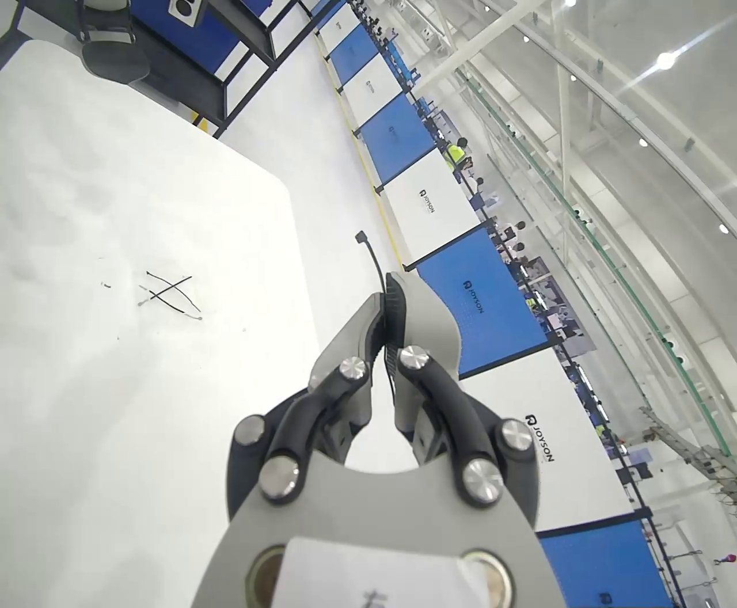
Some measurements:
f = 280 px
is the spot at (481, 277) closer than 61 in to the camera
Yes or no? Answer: no
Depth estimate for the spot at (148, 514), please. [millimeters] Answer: roughly 283 mm
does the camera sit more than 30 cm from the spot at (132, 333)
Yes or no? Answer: yes
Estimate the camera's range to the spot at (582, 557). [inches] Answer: roughly 79.2 in
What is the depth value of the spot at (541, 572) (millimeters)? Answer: roughly 45 mm
